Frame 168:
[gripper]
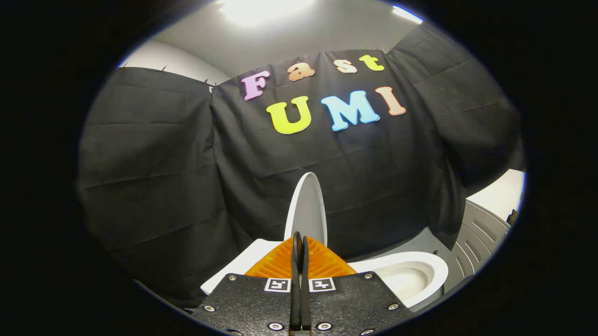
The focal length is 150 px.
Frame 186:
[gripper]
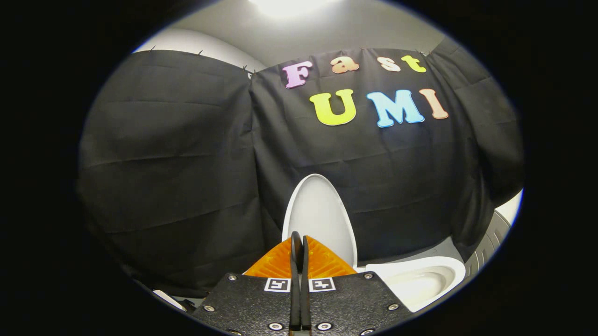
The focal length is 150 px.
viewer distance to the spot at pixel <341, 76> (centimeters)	89.5
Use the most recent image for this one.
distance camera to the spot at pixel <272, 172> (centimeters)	107.3
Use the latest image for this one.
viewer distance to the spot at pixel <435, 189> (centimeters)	75.9
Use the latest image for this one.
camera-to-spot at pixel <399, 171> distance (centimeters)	84.4
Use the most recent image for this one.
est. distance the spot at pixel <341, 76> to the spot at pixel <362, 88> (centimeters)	19.7
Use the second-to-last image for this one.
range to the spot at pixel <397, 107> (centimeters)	88.8
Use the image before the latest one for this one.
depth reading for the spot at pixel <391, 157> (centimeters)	92.9
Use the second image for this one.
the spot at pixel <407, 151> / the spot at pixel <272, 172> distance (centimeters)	94.4
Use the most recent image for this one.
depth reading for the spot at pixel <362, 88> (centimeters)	85.9
